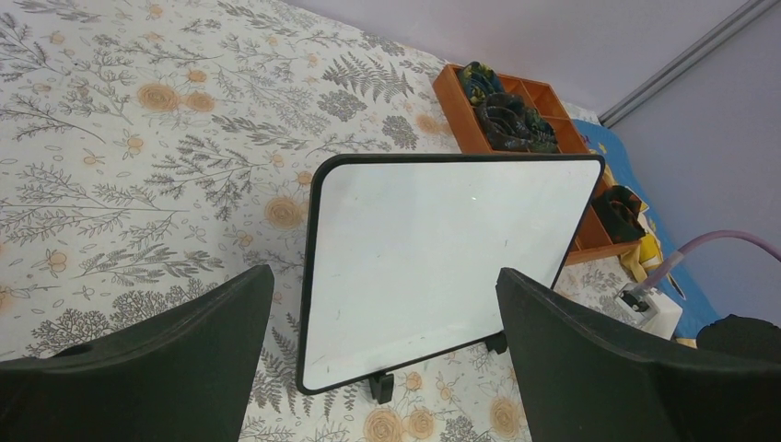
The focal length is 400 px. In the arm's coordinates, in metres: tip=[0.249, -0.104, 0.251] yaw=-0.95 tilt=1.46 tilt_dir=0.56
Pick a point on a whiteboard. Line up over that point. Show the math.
Whiteboard: at (426, 220)
Spot straight below the gripper: (266, 387)
Offset right in the image: about 0.075 m
Offset up in the image: about 0.099 m
Image right, in the arm's axes = (cos(yaw), sin(yaw)) = (cos(-0.95), sin(-0.95)) = (0.582, -0.813)
Image up, in the arm's axes = (-sin(yaw), cos(yaw)) = (0.813, 0.582)
Move = offset right * image right + offset up * image up = 0.075 * (0.582, -0.813) + 0.099 * (0.813, 0.582) = (0.124, -0.003) m
New position = tip + move = (0.249, -0.104) + (0.124, -0.003) = (0.373, -0.107) m
Length of the move = sqrt(0.124^2 + (-0.003)^2) = 0.124 m
Lined up before moving (within 0.02 m)? 0.124 >= 0.02, so no
